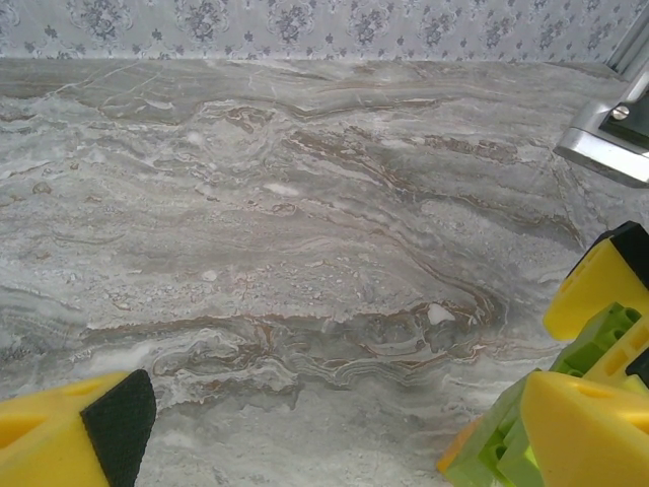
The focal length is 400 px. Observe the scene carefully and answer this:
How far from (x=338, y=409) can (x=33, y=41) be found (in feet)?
1.756

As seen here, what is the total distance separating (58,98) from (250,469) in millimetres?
410

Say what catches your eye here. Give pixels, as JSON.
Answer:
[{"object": "carrot", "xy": [457, 446]}]

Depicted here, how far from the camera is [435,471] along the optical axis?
238 millimetres

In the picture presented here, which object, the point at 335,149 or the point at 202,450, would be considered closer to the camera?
the point at 202,450

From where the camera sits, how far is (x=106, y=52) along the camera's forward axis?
49.3 cm

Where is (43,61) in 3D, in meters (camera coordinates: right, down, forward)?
(-0.325, -0.207, 0.446)

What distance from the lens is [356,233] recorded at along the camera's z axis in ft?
1.158

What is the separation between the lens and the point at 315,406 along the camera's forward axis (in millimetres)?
252

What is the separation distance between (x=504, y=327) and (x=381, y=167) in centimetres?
19.8

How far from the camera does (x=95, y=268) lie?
0.950 feet

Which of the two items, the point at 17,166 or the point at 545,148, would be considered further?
the point at 545,148

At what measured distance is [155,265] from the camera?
0.983 ft

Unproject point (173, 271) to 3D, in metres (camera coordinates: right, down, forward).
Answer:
(-0.117, 0.021, 0.299)

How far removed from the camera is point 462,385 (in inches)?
10.90

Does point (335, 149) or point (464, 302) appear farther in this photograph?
point (335, 149)

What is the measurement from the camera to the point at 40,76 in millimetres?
428

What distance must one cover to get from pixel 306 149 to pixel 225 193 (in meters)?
0.107
